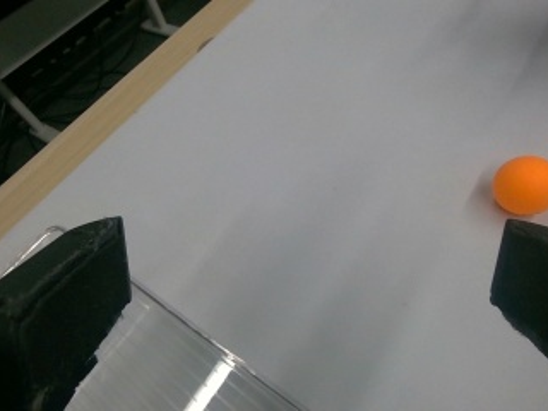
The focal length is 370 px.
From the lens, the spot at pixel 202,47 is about 48.0 centimetres away.
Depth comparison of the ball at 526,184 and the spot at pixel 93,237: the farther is the ball at 526,184.
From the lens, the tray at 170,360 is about 25.5 centimetres away.
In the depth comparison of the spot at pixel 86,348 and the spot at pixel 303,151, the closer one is the spot at pixel 86,348.
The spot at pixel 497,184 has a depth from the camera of 25.3 centimetres.
